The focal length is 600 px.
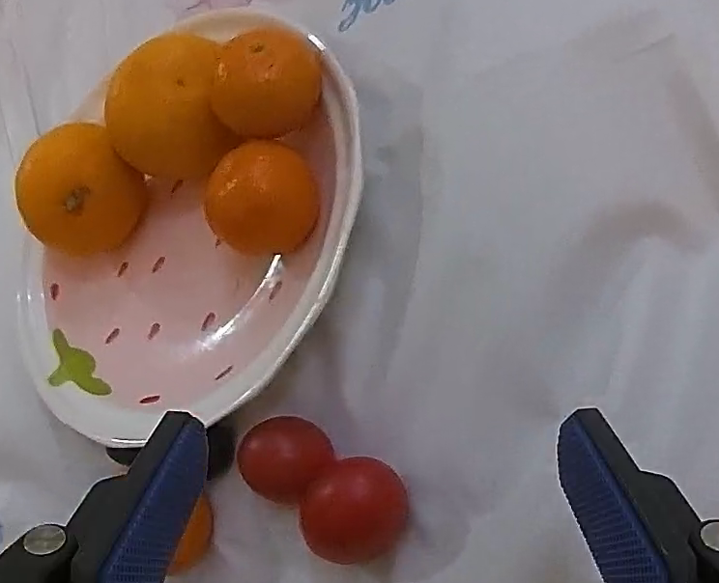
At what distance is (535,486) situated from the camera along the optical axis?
0.159m

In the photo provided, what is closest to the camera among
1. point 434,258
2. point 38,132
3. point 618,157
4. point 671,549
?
point 671,549

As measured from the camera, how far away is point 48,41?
337mm

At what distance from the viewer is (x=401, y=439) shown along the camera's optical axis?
18.5 centimetres

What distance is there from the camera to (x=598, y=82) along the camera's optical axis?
0.173m

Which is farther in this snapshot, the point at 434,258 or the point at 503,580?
the point at 434,258

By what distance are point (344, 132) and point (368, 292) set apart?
0.189 ft

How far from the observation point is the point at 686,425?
5.57 inches

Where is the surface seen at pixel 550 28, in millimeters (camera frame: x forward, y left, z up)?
(185, -66, 91)

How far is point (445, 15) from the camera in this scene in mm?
207

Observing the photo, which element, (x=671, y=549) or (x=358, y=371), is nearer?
(x=671, y=549)

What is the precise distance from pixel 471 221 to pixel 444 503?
8.8cm

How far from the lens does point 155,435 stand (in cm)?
10.7

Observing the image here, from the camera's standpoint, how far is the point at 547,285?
0.170 metres

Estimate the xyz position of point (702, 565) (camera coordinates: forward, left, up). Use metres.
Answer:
(0.068, -0.048, -0.040)

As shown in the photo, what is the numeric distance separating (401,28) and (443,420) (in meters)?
0.148

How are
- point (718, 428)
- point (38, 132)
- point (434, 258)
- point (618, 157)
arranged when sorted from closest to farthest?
1. point (718, 428)
2. point (618, 157)
3. point (434, 258)
4. point (38, 132)

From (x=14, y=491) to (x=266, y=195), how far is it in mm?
212

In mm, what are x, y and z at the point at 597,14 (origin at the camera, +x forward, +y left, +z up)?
(178, -82, 95)

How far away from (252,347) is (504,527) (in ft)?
0.360

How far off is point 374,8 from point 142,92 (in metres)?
0.101

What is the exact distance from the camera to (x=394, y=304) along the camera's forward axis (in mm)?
195
